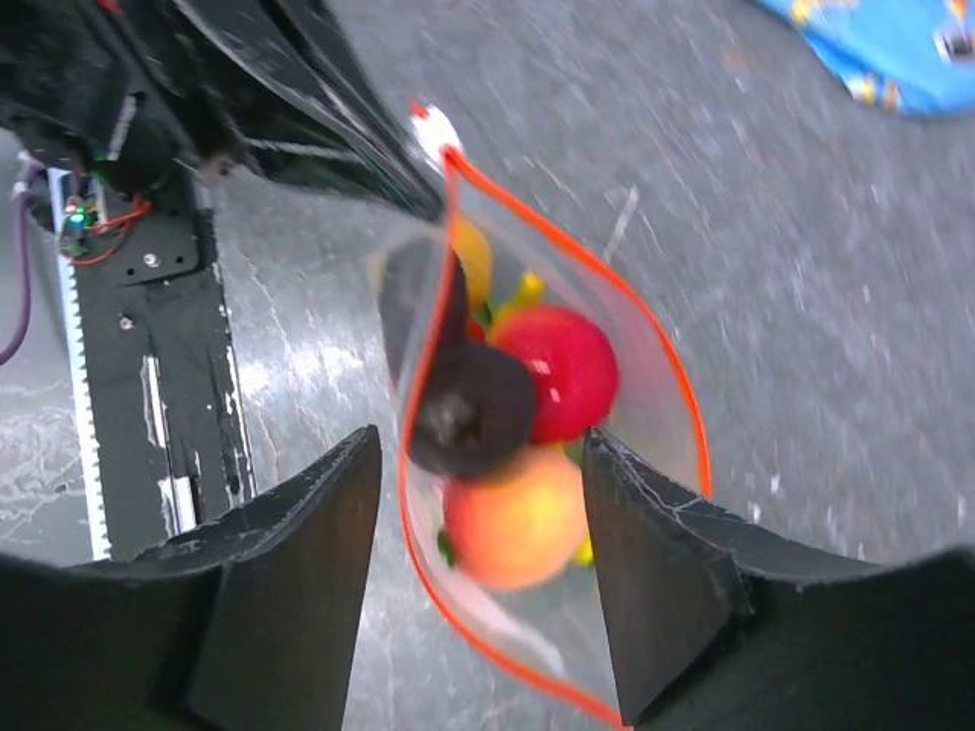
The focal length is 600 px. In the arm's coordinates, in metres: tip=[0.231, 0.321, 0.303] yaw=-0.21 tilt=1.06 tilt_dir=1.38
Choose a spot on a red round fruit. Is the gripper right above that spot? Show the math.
Red round fruit: at (567, 354)
Spot straight below the gripper: (488, 449)
Gap right in the image ≈ 0.037 m
Gap up in the image ≈ 0.047 m
Image right, in the arm's axes = (cos(yaw), sin(yaw)) = (cos(-0.21), sin(-0.21)) = (0.978, -0.208)
Image up, in the arm's axes = (-sin(yaw), cos(yaw)) = (0.208, 0.978)
Move = gap right · image right + gap up · image up = 0.037 · (0.978, -0.208) + 0.047 · (0.208, 0.978) = (0.046, 0.038) m
Target = tip + move = (0.231, 0.321) + (0.046, 0.038) = (0.277, 0.359) m
Length of the move = √(0.046² + 0.038²) = 0.060 m
Lined up (within 0.02 m)? 0.060 ≥ 0.02, so no
